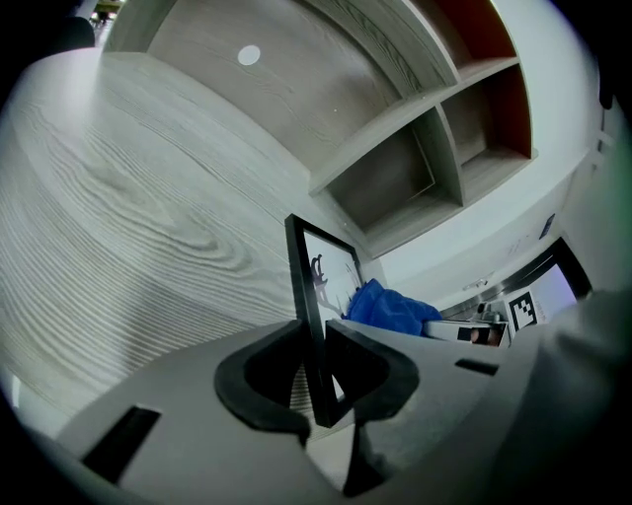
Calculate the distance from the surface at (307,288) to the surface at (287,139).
around 339 millimeters
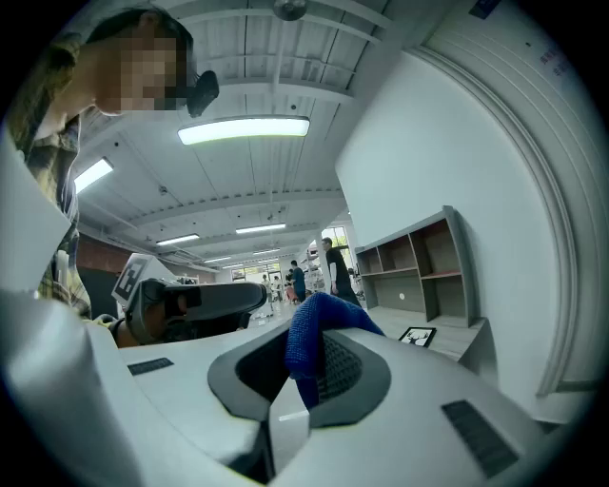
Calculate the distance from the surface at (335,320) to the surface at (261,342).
around 54 millimeters
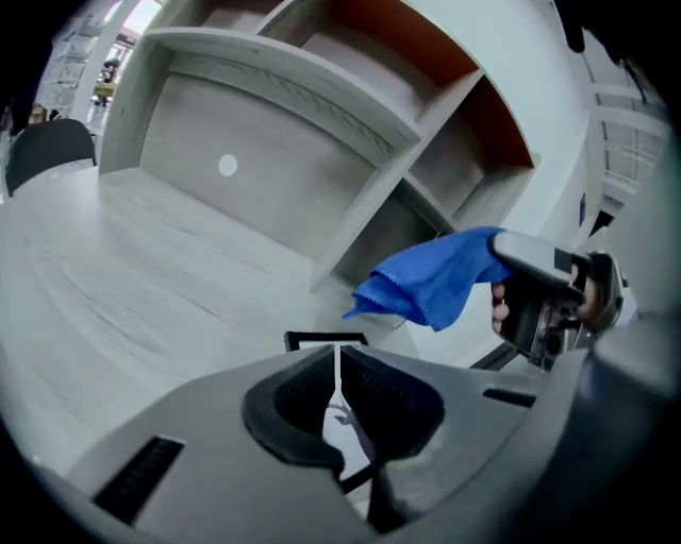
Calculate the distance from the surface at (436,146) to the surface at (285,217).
around 403 millimeters
